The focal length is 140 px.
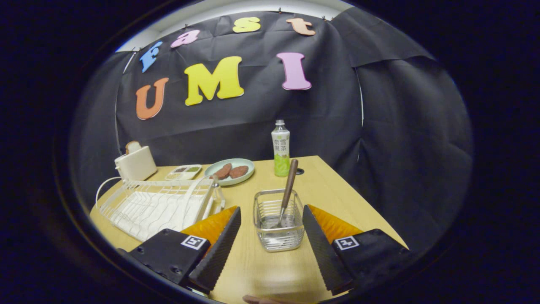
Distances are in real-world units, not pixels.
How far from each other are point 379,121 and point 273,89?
0.609 m

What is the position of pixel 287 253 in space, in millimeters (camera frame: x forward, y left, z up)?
(184, -24, -205)

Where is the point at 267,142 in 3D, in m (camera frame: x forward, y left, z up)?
(0.712, 0.035, 0.080)

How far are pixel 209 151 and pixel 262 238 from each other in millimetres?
634

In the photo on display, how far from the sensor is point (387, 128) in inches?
19.70

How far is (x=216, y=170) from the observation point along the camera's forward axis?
545mm

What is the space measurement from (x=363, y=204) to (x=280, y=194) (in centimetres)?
23.7

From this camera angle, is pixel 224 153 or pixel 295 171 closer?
pixel 295 171

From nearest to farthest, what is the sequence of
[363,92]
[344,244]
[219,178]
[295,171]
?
[344,244], [295,171], [219,178], [363,92]

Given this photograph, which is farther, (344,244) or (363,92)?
(363,92)

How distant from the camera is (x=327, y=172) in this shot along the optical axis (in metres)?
0.498

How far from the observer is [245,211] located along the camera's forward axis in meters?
0.314

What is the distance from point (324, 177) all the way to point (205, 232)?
447 mm

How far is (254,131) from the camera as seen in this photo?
687mm

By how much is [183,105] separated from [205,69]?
0.876ft

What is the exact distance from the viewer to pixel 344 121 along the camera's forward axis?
2.290 ft

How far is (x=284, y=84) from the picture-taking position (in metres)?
0.615

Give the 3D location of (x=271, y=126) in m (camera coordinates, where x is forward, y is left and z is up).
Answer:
(0.687, 0.010, 0.173)

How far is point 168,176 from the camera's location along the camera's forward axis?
1.570 ft

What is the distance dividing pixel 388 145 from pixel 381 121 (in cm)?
14.8

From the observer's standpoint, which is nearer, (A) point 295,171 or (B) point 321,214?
(B) point 321,214

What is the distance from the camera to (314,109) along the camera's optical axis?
677 millimetres

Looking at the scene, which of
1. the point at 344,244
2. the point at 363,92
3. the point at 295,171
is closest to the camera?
the point at 344,244
